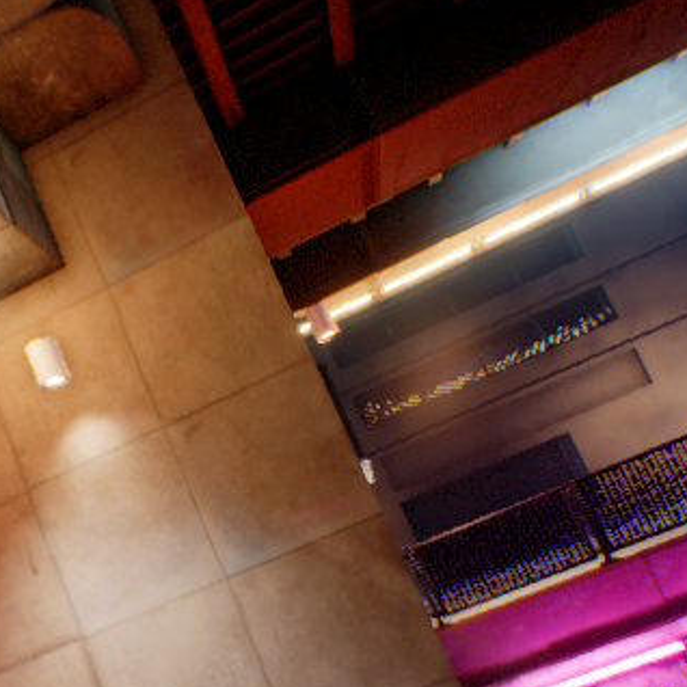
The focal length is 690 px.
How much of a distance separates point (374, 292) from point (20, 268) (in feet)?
37.3

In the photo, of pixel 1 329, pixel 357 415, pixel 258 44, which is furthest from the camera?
pixel 357 415

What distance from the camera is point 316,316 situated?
28.6 ft

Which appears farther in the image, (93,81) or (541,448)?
(541,448)

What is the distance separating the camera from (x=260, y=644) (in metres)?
5.72

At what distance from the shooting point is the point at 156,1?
8.89 metres

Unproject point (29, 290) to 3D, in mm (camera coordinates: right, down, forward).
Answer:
(-3131, -525, 6671)

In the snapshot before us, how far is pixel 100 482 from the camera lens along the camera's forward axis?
6155 millimetres

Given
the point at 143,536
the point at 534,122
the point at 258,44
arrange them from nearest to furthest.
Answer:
the point at 143,536, the point at 258,44, the point at 534,122

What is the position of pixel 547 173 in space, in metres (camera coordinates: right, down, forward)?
(4.06, -3.32, 16.26)

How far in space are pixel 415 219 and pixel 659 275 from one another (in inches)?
768

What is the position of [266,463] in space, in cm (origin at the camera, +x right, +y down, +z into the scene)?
(-70, 109, 613)

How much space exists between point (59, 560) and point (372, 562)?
294 centimetres

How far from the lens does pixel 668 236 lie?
32.5 meters

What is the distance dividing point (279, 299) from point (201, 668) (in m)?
3.44

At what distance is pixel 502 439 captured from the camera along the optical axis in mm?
30997

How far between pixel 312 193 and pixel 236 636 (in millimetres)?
7239

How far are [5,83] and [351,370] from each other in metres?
25.8

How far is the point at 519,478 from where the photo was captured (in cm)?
3219

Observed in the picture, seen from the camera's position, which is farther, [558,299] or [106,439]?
[558,299]

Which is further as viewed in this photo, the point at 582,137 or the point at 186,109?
the point at 582,137

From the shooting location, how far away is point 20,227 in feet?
19.2

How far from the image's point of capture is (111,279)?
6.65 meters
